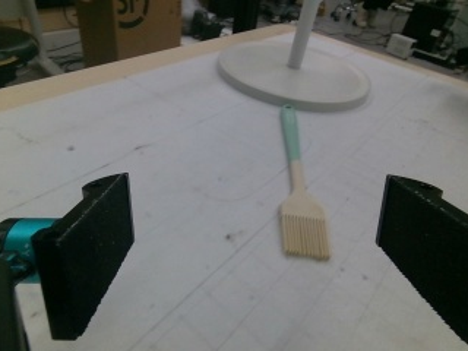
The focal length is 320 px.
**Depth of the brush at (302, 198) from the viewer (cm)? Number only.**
24.3

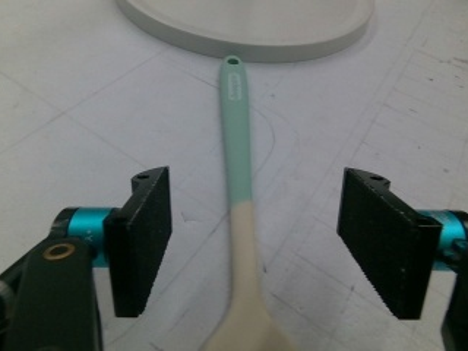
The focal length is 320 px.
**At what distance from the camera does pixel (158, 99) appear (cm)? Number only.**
17.3

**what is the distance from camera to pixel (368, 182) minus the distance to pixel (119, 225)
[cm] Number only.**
2.3

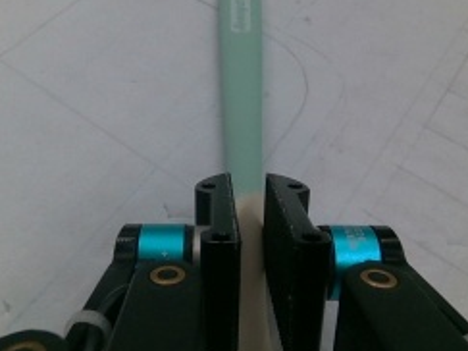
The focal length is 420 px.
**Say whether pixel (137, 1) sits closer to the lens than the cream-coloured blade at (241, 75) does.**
no

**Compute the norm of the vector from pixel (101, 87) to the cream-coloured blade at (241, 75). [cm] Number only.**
4.7

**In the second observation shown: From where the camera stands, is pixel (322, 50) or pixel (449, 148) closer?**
pixel (449, 148)

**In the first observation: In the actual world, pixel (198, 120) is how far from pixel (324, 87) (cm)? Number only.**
17.6

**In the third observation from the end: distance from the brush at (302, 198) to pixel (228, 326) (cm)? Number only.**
11.4

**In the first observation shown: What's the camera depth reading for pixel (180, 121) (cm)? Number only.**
31.3

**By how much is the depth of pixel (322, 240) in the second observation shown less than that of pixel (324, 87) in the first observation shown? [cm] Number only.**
26.6

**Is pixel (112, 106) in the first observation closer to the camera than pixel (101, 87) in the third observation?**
no

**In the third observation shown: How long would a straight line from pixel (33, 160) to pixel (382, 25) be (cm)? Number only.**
13.3

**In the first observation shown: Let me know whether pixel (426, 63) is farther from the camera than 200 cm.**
yes

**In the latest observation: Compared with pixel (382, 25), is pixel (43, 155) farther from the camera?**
no

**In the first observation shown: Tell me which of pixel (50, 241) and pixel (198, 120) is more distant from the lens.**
pixel (198, 120)

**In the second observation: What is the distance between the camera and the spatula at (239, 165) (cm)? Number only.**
14.4

